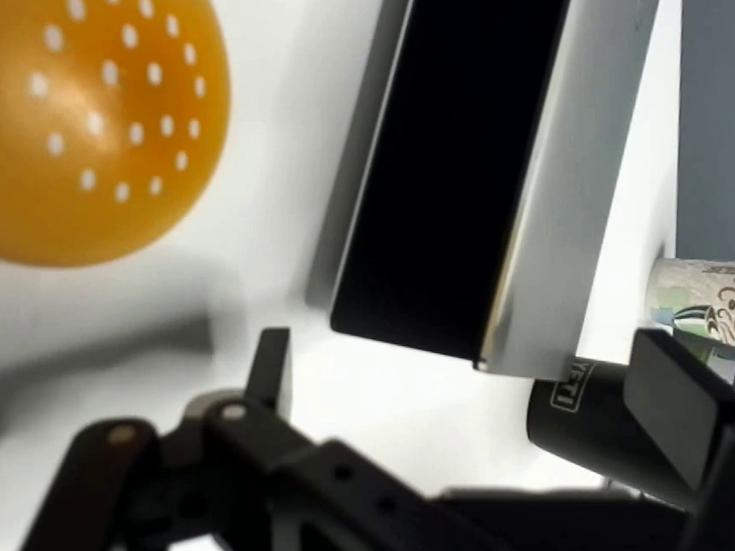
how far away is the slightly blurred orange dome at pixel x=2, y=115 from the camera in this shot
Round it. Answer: 9 cm.
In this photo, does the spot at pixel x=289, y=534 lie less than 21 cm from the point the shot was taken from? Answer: Yes.
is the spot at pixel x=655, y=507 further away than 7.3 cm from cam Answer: Yes.
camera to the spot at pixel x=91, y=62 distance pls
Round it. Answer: 10 cm.
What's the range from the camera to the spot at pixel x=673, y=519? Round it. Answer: 9 cm.
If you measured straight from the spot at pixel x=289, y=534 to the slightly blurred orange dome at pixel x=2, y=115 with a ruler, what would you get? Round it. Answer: 8 cm.
